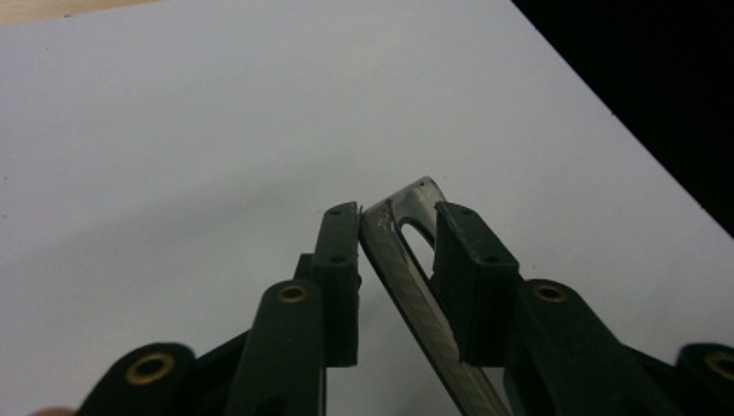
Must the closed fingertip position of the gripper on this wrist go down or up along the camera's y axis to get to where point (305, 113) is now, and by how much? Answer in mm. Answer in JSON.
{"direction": "up", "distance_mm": 73}

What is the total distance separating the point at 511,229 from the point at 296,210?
0.159 meters

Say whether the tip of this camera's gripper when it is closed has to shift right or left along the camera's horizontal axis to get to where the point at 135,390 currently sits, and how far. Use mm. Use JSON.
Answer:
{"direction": "left", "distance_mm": 42}

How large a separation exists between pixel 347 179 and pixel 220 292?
10.4 centimetres

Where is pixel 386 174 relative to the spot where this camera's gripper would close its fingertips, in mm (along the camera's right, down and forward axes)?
(4, -31, 148)

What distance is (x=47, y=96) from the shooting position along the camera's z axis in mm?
205

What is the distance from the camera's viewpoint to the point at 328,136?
25.8cm

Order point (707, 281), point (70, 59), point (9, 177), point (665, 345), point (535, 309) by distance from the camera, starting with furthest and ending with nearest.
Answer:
1. point (707, 281)
2. point (665, 345)
3. point (70, 59)
4. point (9, 177)
5. point (535, 309)

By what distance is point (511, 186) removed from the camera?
298 mm

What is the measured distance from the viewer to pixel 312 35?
292mm

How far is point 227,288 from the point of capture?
19.7 cm

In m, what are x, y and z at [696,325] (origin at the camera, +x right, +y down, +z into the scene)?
(0.271, 0.096, 0.306)

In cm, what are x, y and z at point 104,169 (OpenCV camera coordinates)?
(-14.1, -2.1, 20.0)

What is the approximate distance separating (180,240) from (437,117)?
0.206 metres

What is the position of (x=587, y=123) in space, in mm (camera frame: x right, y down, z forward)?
(216, -83, 365)

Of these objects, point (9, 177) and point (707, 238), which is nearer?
point (9, 177)

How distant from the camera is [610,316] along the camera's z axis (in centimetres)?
27.9

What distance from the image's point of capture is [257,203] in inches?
8.72

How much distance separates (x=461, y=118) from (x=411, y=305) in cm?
24.8

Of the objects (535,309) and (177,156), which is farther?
(177,156)

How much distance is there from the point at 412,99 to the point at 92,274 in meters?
0.239

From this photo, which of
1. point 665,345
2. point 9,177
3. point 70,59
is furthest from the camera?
point 665,345

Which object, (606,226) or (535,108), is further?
(535,108)

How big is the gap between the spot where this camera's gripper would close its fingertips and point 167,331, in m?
0.135

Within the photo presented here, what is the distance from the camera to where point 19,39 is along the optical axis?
0.213 metres

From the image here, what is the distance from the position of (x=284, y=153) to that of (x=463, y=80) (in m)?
0.181

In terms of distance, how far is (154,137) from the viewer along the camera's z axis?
21.7 cm
